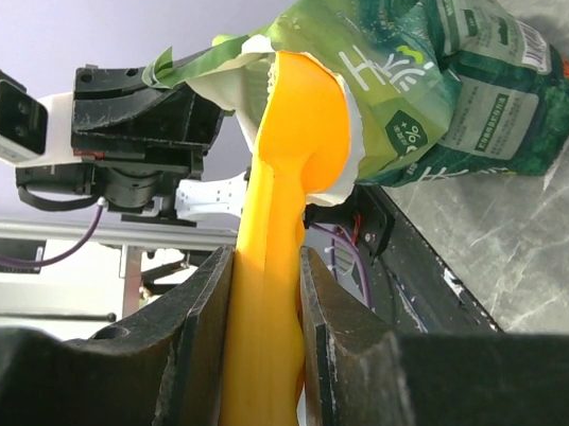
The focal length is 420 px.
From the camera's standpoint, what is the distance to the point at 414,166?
29.7 centimetres

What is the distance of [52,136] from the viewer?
0.297 metres

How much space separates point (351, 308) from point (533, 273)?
254 millimetres

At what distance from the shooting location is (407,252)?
1.452 feet

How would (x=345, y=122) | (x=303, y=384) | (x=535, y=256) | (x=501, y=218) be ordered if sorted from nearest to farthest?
(x=303, y=384), (x=345, y=122), (x=535, y=256), (x=501, y=218)

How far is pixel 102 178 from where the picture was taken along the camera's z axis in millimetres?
378

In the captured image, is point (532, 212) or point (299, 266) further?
point (532, 212)

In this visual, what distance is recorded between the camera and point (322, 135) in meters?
0.181

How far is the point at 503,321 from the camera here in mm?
308

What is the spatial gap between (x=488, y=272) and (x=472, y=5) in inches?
7.70

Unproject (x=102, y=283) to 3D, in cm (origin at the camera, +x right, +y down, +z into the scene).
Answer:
(-133.1, 51.5, 304.9)

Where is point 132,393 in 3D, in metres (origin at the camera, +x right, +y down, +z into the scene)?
(-0.019, 0.022, 0.052)

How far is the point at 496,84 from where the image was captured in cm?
25.9

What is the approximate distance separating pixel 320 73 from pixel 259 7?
1.906 ft

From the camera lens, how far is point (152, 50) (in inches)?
27.40

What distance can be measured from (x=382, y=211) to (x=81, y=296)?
123.23 inches

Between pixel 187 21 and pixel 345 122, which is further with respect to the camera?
pixel 187 21

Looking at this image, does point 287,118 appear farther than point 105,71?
No

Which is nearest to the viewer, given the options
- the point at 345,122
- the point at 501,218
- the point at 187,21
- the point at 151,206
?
the point at 345,122

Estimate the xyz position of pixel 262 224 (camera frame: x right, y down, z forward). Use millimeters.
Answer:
(-7, 4, 142)

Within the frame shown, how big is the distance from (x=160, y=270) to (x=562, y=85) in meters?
1.301

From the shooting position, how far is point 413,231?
0.435 m

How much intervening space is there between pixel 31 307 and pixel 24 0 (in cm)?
303.3
